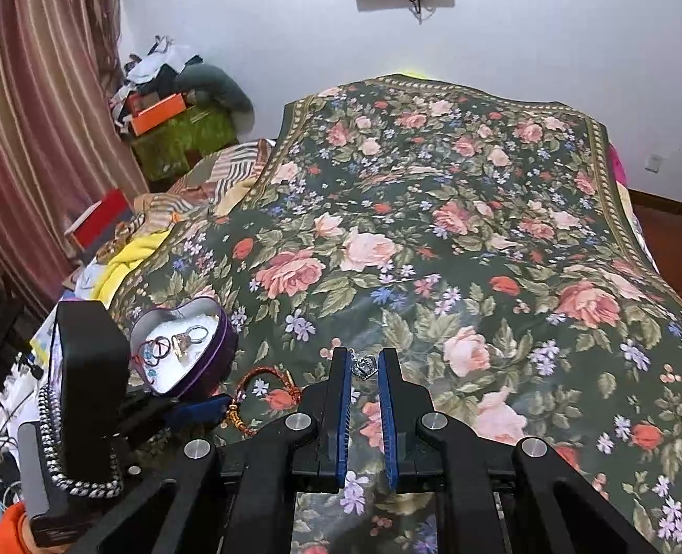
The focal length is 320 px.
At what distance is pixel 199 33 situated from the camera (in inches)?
50.62

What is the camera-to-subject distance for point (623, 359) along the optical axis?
146 millimetres

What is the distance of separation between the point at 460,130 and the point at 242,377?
59.7 centimetres

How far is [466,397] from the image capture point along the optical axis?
191 millimetres

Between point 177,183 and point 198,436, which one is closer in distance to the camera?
point 198,436

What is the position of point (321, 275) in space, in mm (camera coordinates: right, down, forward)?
(-17, -1, 285)

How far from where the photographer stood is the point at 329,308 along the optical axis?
0.253 metres

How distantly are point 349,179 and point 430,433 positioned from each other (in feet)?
1.797

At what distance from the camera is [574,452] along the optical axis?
0.117 meters

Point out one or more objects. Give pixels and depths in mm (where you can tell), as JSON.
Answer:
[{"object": "tin", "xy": [222, 347], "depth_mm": 251}, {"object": "striped curtain", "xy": [18, 143]}]

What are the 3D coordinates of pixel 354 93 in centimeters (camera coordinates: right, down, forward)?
(2.6, -42.3, 66.2)

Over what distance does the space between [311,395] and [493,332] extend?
17.2cm

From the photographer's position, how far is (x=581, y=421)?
12.9cm

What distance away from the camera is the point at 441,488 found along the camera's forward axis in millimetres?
64

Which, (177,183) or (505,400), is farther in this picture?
(177,183)

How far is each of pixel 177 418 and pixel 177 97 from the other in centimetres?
155.4

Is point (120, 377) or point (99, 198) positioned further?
point (99, 198)

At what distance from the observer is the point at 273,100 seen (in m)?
1.529
